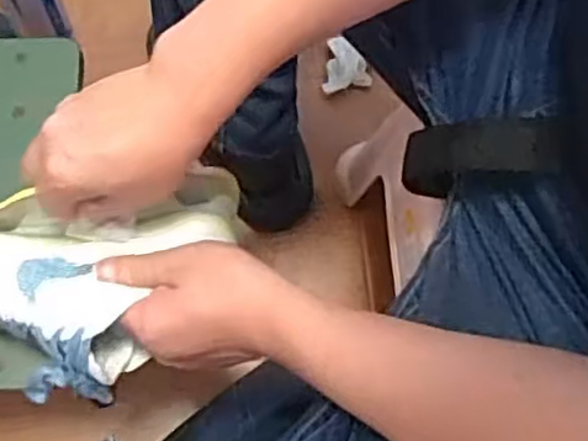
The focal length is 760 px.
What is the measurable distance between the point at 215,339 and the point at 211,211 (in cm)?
10.9

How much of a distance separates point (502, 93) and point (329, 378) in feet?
0.687

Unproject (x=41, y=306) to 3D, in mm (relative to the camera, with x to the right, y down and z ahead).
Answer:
(-165, 56, 487)

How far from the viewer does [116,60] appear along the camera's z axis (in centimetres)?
93.2

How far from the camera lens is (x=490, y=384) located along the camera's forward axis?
392mm

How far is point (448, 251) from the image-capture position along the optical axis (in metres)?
0.503

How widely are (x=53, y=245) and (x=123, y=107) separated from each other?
0.437ft

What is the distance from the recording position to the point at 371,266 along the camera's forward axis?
34.88 inches

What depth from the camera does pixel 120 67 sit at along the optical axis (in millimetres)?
935

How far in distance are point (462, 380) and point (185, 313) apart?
160 millimetres

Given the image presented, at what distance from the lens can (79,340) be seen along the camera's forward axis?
0.473 meters

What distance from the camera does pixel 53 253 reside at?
0.507 metres

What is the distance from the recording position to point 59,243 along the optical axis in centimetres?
51.3

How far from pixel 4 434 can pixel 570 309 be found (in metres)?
0.618

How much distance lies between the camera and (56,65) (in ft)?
2.095

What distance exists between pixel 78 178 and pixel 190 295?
0.321 feet

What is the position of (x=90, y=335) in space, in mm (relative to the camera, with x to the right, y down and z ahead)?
(-127, 71, 470)

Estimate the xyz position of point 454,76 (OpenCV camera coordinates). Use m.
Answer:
(0.105, -0.096, 0.514)
